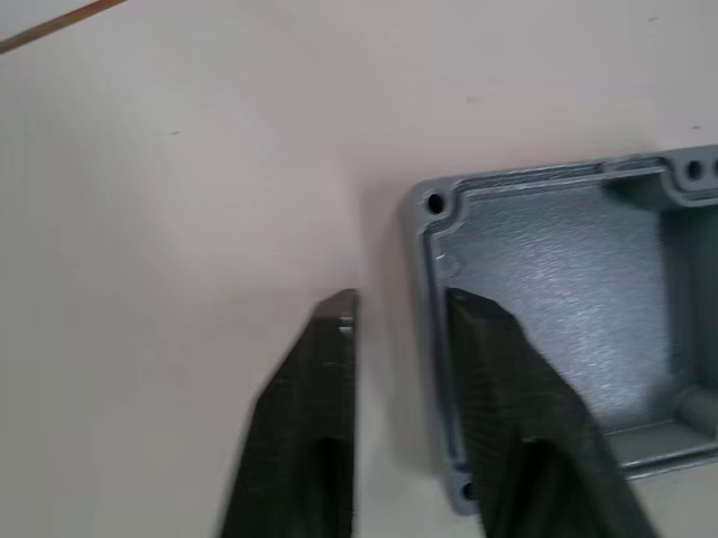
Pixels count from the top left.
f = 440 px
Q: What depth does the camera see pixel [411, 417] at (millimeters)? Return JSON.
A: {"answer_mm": 98}
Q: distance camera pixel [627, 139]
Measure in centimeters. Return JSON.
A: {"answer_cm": 9.9}
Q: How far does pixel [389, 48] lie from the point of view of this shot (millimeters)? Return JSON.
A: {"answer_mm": 95}
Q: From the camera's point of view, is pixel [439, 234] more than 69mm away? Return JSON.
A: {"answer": true}
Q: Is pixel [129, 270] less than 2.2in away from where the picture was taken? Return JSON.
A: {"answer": false}
